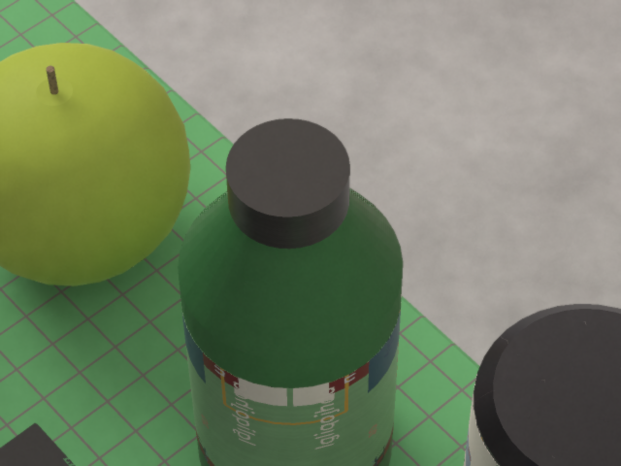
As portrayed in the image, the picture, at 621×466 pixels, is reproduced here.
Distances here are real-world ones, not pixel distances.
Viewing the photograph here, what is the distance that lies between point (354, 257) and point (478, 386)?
6.0 cm

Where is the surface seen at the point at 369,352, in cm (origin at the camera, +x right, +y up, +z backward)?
(1.5, -3.1, -46.6)

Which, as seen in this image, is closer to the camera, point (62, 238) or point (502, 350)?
point (502, 350)

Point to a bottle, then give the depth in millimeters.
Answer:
(291,308), 448 millimeters

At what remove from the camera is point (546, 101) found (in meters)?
1.433

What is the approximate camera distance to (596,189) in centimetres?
138.2

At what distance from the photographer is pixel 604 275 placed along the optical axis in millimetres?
1336

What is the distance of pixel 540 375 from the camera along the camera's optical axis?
0.404 meters

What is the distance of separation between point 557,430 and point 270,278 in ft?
0.285

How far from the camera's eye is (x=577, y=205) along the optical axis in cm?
137.3

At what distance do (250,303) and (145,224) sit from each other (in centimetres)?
10.3

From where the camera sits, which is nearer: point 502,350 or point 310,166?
point 502,350

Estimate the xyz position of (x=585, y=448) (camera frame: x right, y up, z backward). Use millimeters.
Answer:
(60, -47, -393)

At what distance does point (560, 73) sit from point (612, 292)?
0.212 meters

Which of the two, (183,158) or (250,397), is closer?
(250,397)

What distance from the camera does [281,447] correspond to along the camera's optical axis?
48.9cm

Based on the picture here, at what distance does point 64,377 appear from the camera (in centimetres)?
56.0

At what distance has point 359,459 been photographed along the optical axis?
1.668ft
